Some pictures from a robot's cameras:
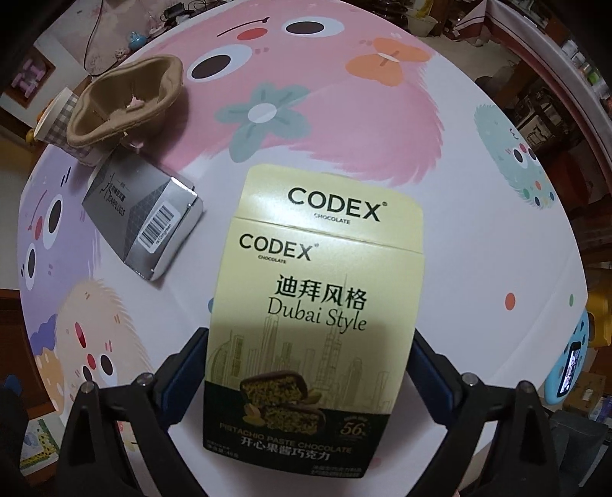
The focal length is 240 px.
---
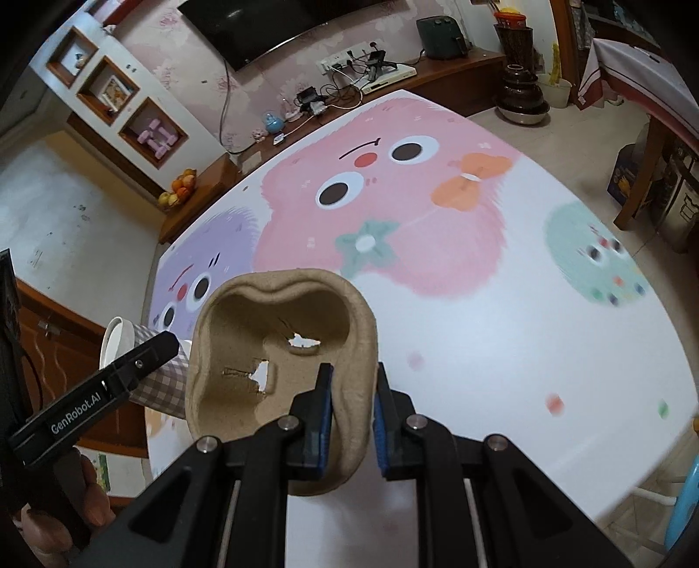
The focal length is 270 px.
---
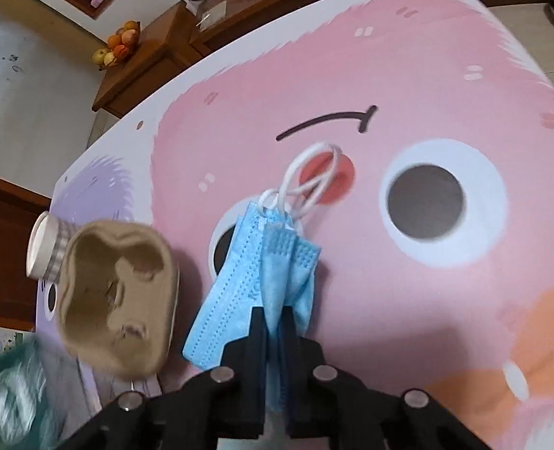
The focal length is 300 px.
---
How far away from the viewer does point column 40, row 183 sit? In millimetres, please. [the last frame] 1598 mm
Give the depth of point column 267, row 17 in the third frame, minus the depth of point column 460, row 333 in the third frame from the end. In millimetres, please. 780 mm
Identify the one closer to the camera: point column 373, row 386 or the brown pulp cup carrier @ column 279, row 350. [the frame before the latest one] Point column 373, row 386
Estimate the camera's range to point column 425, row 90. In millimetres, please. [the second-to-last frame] 1027 mm
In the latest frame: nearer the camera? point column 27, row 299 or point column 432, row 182 Point column 432, row 182
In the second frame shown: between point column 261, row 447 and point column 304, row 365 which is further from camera Point column 304, row 365
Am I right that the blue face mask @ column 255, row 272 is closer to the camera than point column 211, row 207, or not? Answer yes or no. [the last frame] Yes
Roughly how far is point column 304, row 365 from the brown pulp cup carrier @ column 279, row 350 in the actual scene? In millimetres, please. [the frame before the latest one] 18 mm
